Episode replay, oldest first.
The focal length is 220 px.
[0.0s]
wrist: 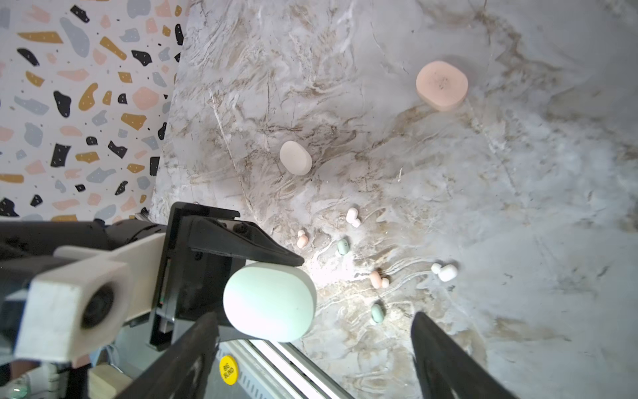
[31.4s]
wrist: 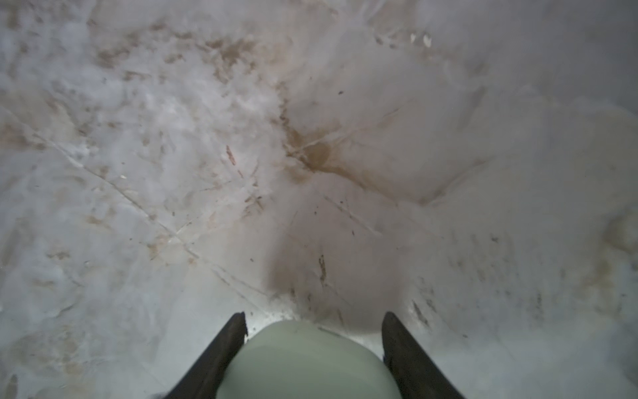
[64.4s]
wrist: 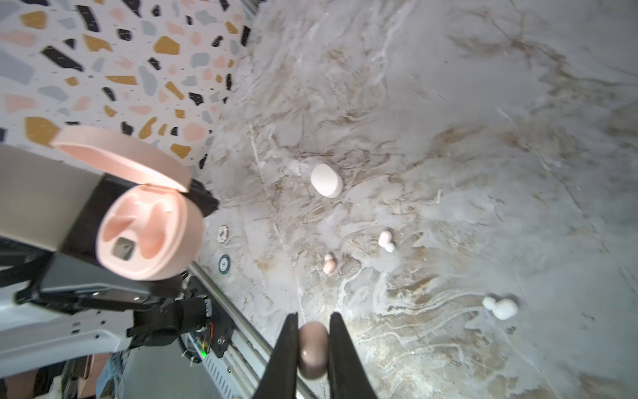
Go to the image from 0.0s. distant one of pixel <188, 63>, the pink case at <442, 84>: pixel <188, 63>
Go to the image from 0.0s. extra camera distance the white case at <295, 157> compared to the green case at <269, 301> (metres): 0.224
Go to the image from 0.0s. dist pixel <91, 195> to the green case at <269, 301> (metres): 0.710
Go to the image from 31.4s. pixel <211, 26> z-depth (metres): 0.106
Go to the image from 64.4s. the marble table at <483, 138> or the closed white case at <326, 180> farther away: closed white case
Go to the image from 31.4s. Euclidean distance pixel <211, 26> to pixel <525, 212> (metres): 0.161
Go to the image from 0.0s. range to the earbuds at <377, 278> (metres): 0.305
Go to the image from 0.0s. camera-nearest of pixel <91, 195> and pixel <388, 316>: pixel <388, 316>
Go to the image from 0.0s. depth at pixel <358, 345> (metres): 0.326
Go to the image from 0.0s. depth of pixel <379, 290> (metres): 0.314
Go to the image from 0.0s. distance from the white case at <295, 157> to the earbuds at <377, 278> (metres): 0.211
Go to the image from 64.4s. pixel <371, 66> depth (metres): 0.389
